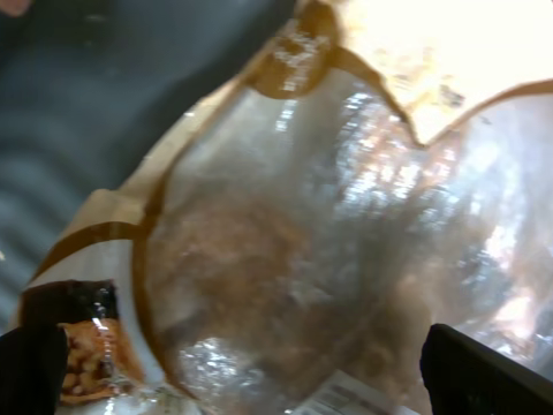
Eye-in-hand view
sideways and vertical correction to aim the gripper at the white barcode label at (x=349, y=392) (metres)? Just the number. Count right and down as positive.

(+0.033, +0.023)

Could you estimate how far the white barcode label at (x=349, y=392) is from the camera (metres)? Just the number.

0.108

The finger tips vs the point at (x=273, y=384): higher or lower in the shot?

higher

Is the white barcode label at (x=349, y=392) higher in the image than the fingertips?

no

